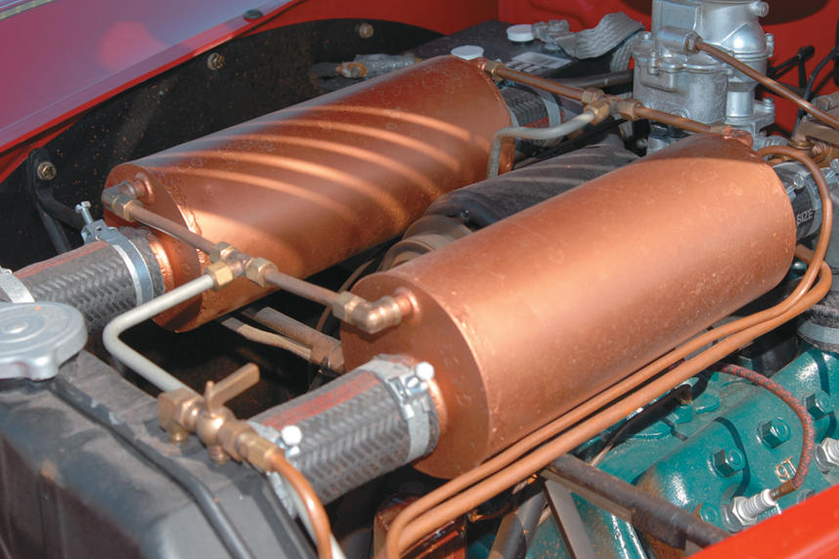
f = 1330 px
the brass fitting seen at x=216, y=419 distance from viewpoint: 32 inches
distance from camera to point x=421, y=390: 35 inches
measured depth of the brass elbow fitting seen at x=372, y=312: 34 inches
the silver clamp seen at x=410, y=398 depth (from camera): 35 inches
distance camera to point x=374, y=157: 46 inches
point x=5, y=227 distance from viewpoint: 51 inches
